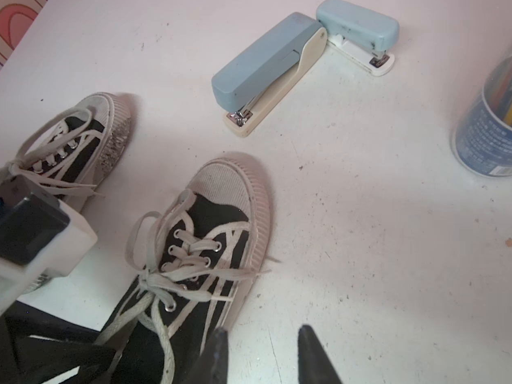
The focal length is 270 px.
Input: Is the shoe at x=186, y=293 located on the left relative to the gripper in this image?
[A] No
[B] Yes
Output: [B]
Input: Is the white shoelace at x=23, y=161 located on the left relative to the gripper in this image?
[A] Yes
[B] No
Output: [A]
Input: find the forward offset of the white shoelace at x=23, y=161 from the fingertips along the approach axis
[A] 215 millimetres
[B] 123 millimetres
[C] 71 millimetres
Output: [A]
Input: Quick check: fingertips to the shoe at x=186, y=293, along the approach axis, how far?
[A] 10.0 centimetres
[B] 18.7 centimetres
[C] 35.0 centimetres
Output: [A]
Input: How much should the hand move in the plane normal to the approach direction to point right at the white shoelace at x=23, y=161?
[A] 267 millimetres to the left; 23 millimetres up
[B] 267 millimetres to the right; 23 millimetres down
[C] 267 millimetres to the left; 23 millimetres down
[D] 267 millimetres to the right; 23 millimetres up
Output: [C]
